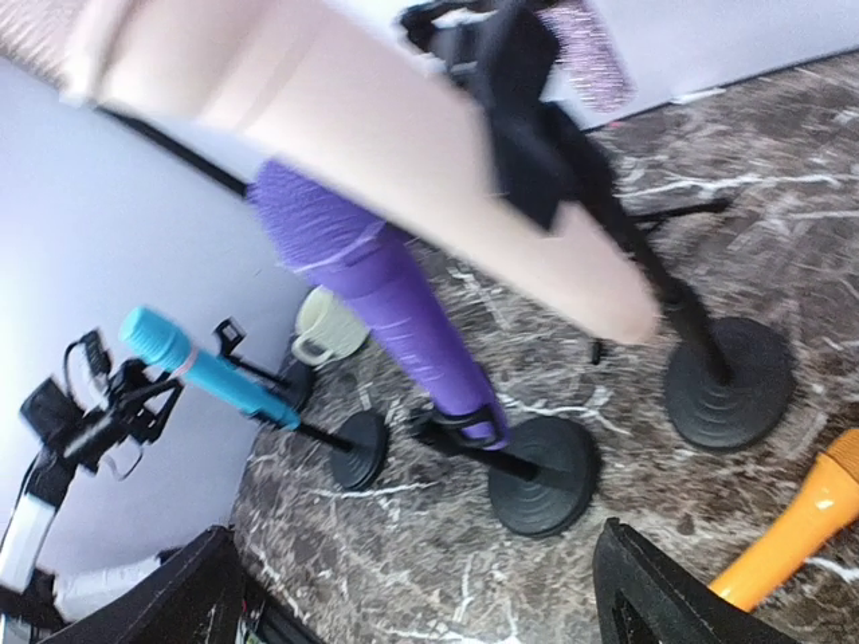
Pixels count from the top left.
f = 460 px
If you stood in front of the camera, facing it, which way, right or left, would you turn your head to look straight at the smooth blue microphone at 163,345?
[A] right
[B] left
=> A
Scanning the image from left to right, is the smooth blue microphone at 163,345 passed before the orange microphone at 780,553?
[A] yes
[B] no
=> A
